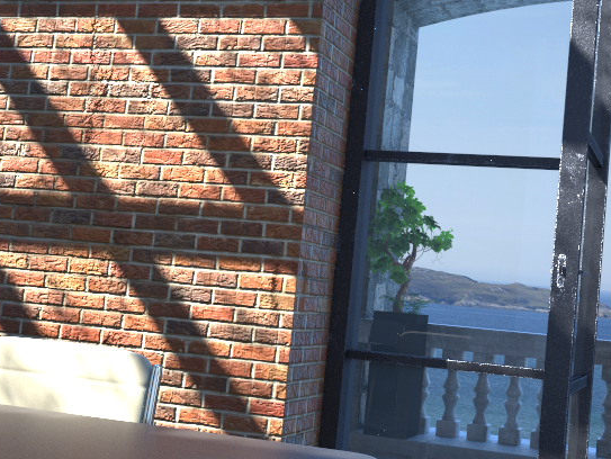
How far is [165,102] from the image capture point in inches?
158

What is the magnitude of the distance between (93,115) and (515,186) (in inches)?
68.2

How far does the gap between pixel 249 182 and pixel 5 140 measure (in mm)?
1136

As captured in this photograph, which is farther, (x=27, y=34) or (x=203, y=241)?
(x=27, y=34)

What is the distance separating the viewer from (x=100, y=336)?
4.03 metres

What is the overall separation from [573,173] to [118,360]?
1522mm

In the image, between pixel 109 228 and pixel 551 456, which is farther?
pixel 109 228

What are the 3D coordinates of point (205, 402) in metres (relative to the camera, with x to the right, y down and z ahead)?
(-0.38, 0.66, 3.84)

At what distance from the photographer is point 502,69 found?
4020 millimetres

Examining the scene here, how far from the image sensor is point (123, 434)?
182 cm

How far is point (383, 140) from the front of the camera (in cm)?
418

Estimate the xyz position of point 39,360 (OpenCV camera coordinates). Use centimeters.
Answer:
(-63, 31, 243)

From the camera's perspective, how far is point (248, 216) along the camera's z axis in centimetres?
385

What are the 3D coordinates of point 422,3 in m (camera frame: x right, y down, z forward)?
(0.49, -0.95, 4.17)

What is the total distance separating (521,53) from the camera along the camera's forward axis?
3.99 meters

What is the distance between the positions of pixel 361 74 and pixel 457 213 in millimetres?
705

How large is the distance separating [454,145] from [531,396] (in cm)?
106

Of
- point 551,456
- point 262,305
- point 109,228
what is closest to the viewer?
point 551,456

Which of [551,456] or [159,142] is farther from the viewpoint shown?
[159,142]

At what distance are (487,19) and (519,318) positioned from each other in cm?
124

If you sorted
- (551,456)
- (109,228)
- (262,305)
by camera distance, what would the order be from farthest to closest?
(109,228) > (262,305) > (551,456)

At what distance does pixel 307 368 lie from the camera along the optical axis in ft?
12.8

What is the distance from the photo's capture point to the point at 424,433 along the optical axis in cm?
400
